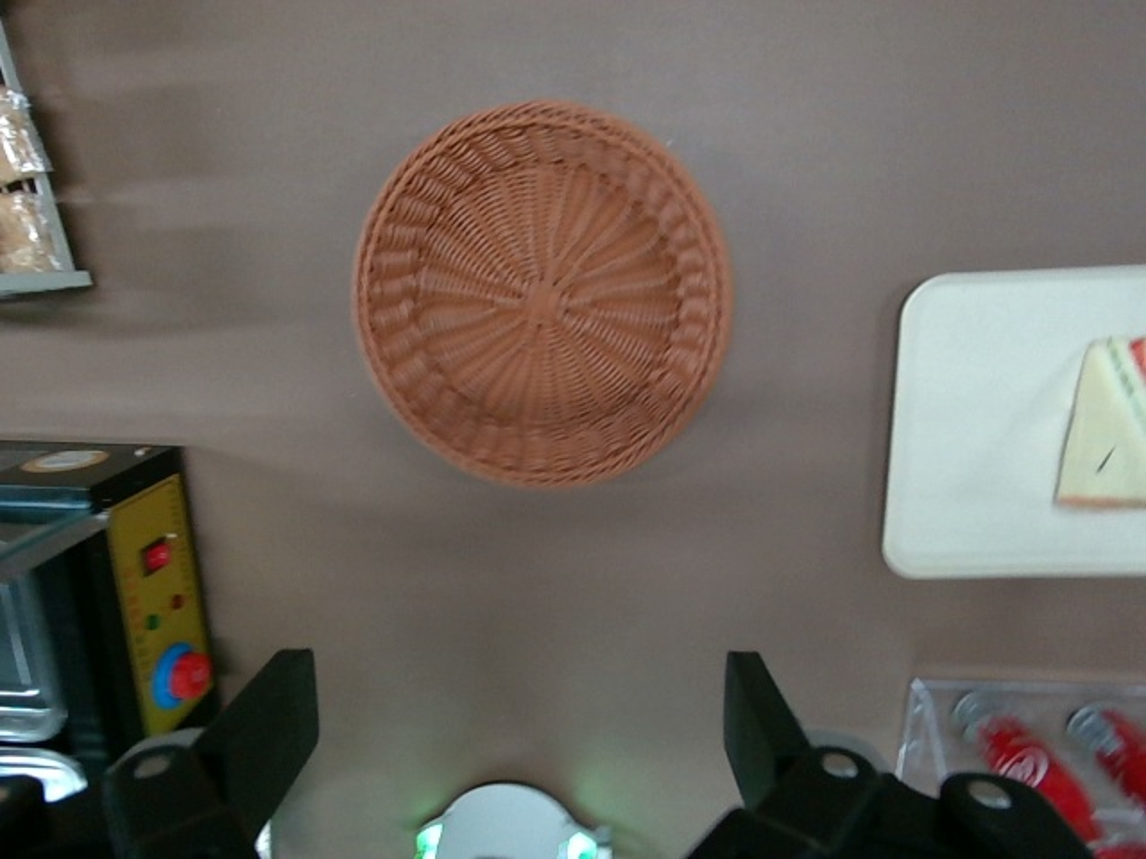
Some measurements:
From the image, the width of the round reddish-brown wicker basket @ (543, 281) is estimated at 28.9 cm.
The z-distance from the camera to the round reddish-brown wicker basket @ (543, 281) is 57.1 cm.
